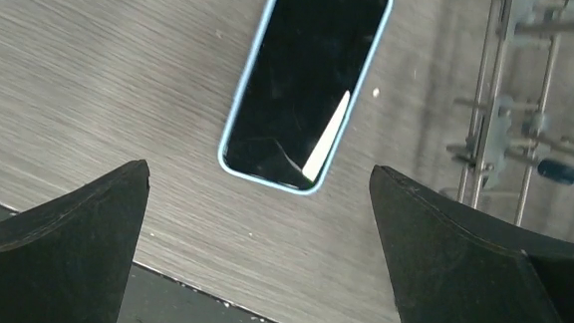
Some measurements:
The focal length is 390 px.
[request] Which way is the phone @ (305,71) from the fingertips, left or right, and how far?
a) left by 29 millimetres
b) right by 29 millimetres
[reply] b)
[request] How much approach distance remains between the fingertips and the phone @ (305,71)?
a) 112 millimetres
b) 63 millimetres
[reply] a)
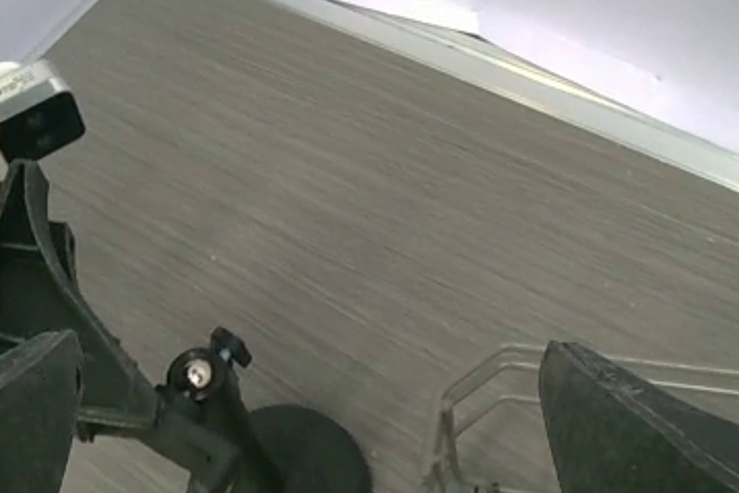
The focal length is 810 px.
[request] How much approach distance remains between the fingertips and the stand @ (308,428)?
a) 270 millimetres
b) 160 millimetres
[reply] b)
